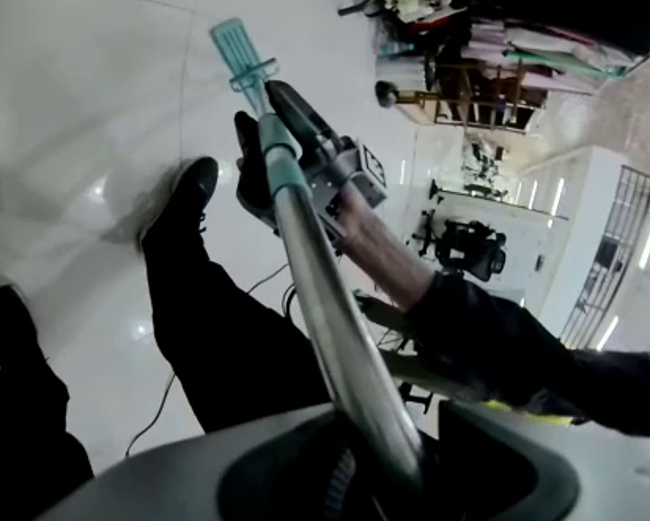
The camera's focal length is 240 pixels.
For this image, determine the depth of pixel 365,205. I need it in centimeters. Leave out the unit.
26.7
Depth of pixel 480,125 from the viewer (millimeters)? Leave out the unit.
1493
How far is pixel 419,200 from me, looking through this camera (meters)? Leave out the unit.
2.544
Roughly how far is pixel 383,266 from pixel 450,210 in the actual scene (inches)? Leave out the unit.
115.7
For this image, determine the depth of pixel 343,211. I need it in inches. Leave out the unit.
10.3
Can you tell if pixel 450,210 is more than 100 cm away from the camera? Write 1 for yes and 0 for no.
1
